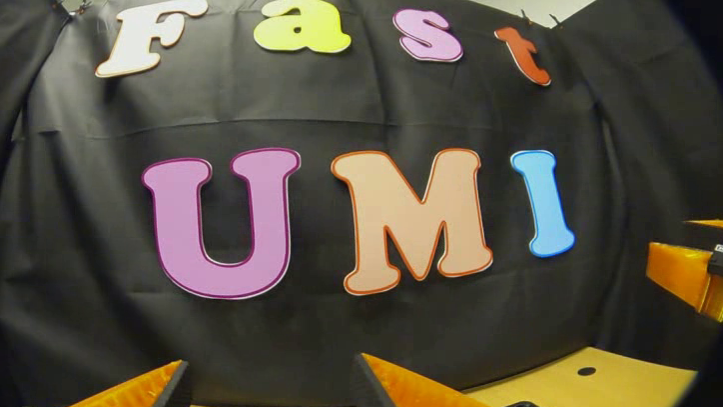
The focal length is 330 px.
1. Find the distance between the spot at pixel (102, 369) and the camera. [cm]
42
2. Would the spot at pixel (411, 136) be farther from the viewpoint than the spot at pixel (92, 285)? (yes/no)
yes
3. How far back from the lens is the spot at pixel (455, 63)? [cm]
78
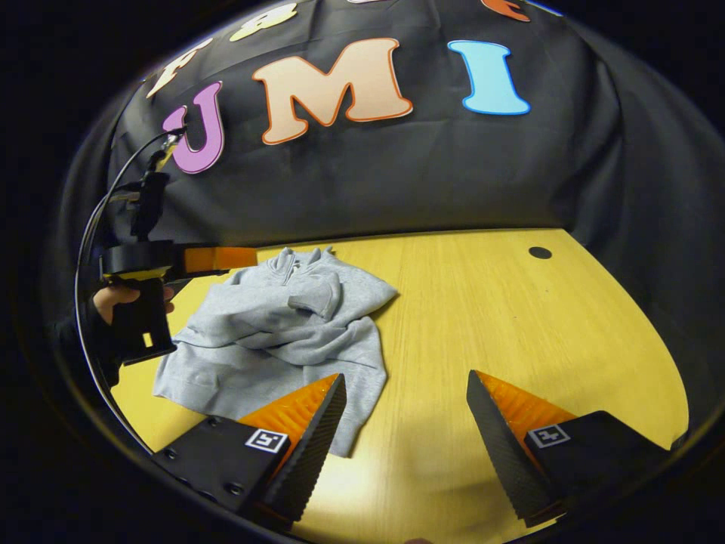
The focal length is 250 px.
4. Find the distance between the spot at pixel (288, 351) and the camera. [cm]
33
5. Would the spot at pixel (572, 423) be farther from the viewpoint than the spot at pixel (395, 120)? (yes/no)
no
6. How far back from the lens is the spot at pixel (293, 258)? [cm]
62
